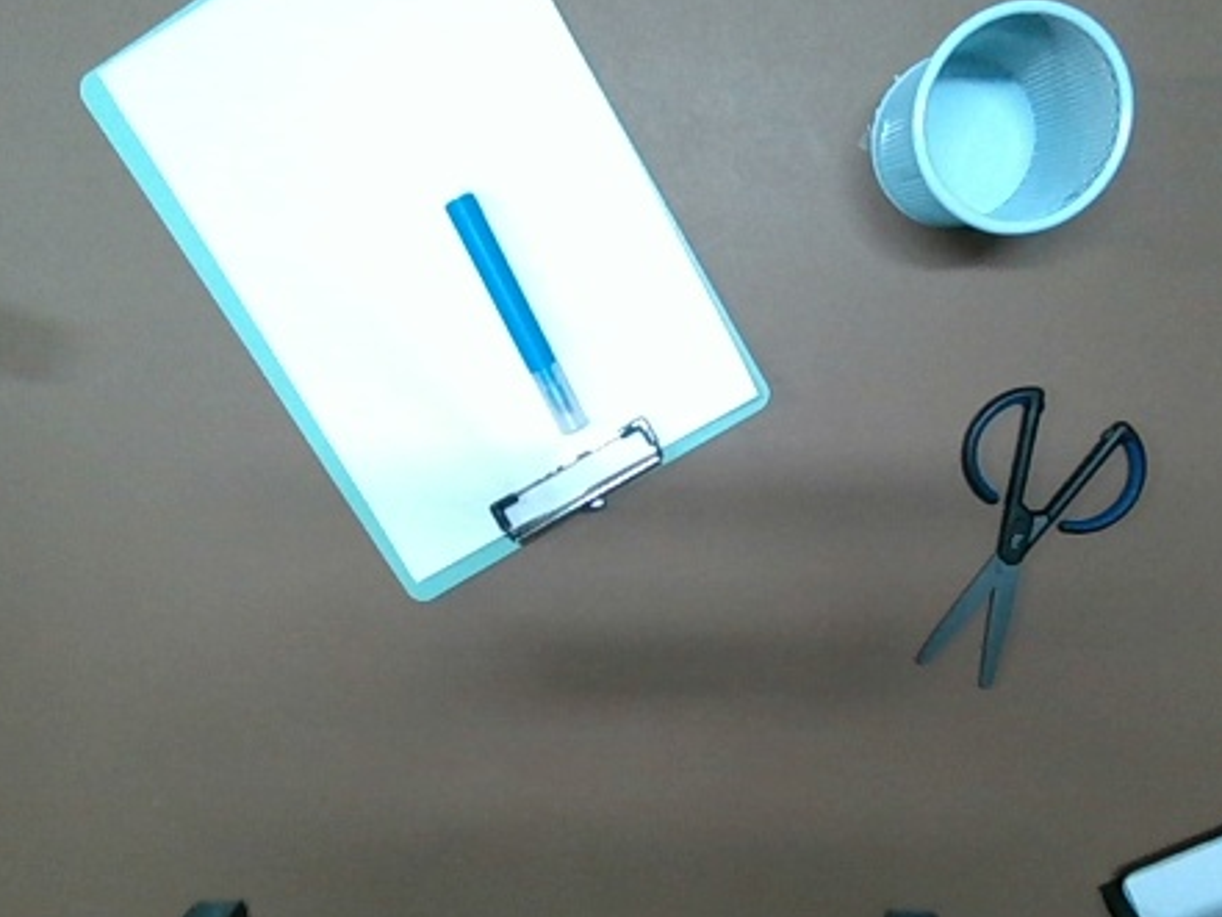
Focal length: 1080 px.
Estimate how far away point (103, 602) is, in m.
0.586
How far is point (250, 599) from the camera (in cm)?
58.6
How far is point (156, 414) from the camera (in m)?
0.562
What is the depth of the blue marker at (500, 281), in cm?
53.0
